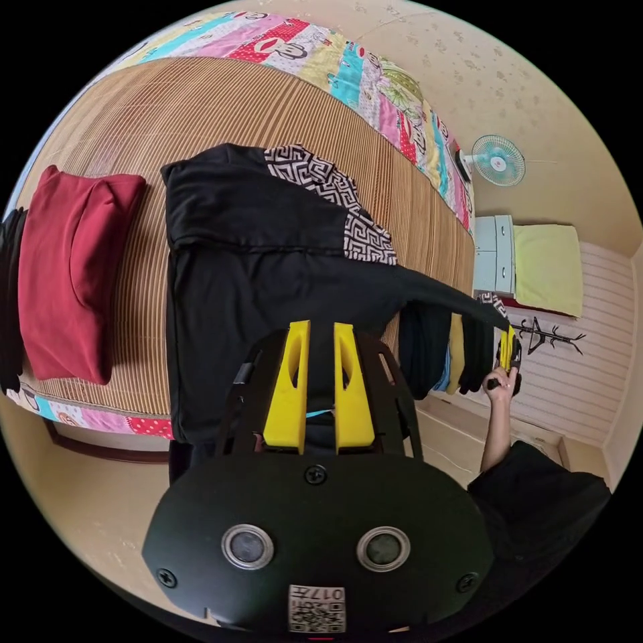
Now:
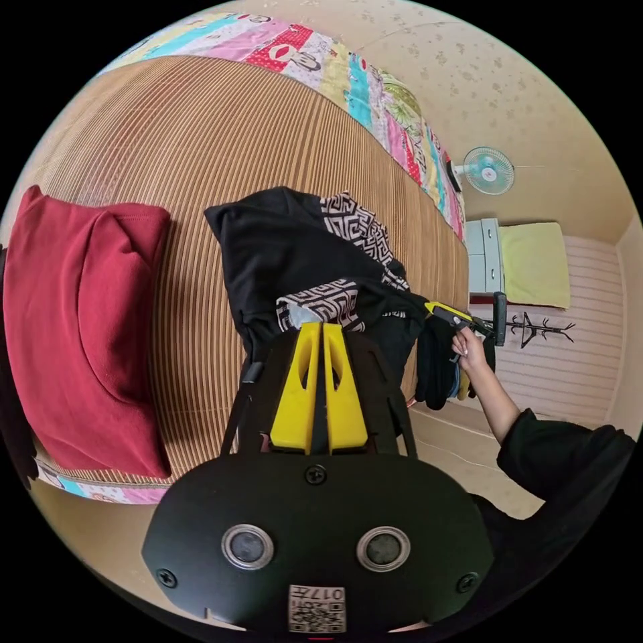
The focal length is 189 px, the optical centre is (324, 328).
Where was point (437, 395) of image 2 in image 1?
[420, 383]
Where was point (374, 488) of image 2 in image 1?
on the gripper
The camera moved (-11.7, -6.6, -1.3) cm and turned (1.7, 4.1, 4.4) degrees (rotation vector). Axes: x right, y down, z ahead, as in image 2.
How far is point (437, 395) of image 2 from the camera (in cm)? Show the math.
Same point in image 1: (420, 383)
Lens distortion: too large to triangulate
Depth ≈ 59.2 cm
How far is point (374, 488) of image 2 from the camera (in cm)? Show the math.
Same point in image 1: it moves with the camera, so can't triangulate
Depth ≈ 4.2 cm
